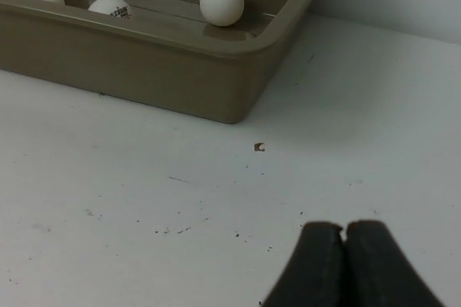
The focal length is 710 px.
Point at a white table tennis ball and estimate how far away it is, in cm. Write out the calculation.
Location: (223, 3)
Opposite edges: (200, 4), (244, 4)
Apparent size = 244 − 200 = 44 px
Actual size ≈ 4.0 cm
Distance = focal length × actual size ÷ apparent size = 710 × 4.0 ÷ 44 = 64.5 cm
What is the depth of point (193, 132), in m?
0.538
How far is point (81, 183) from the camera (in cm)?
48.8
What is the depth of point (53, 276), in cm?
42.5
